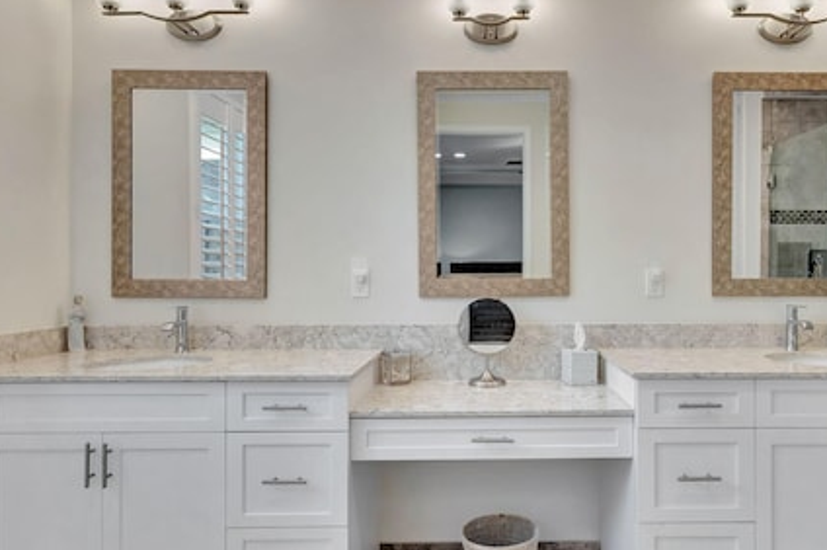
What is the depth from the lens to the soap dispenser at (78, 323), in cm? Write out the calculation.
Opposite edges: (75, 294), (77, 352)
True size across the line of sight ≈ 21.1 cm
Size in pixels = √((77 − 75)² + (352 − 294)²) = 58 px
Focal length ≈ 620 px
Depth = focal length × true size ÷ size in pixels = 620 × 21.1 ÷ 58 = 225.6 cm
